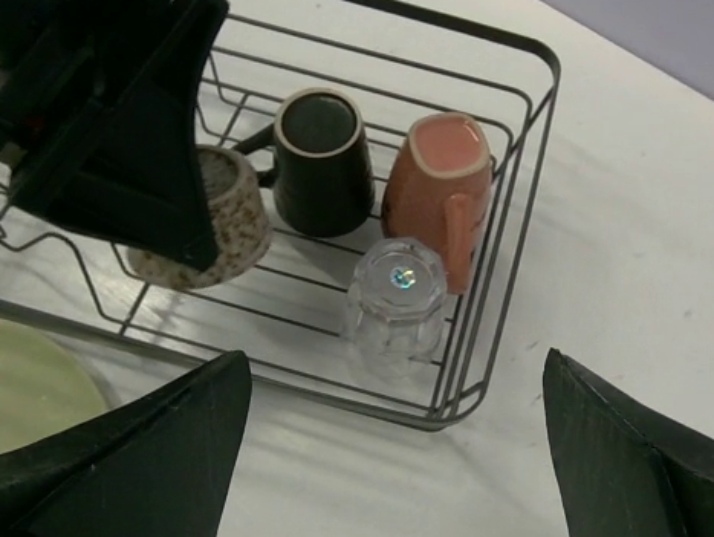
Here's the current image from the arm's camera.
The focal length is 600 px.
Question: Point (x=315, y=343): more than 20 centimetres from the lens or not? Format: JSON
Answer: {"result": true}

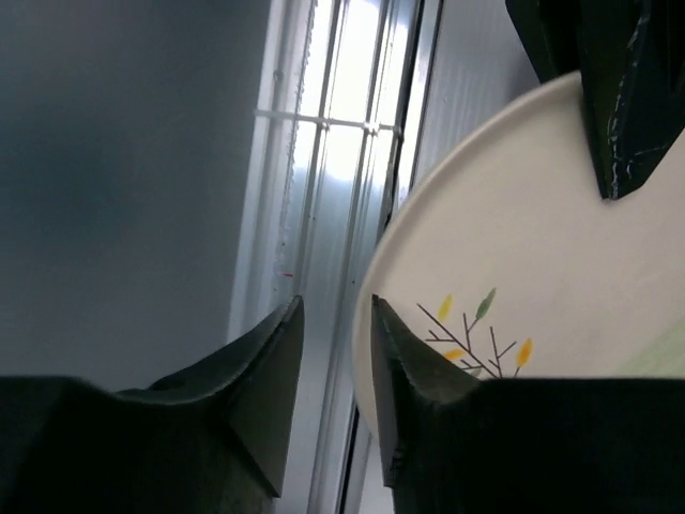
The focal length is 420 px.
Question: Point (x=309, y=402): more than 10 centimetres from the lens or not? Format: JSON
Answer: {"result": true}

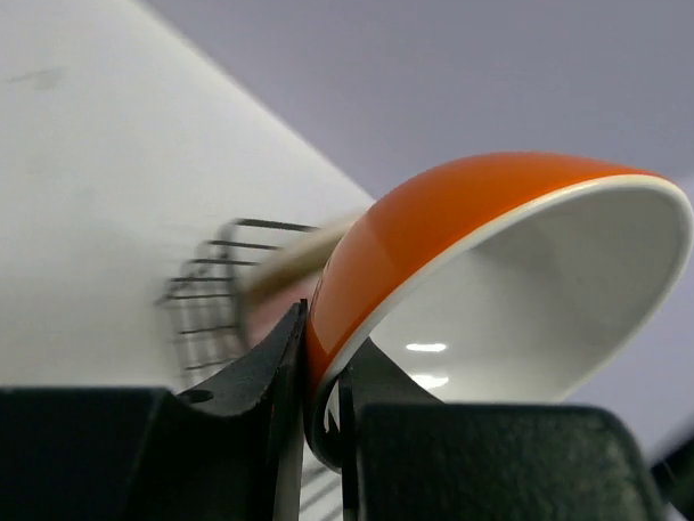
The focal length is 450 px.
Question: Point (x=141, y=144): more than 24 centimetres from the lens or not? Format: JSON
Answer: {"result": true}

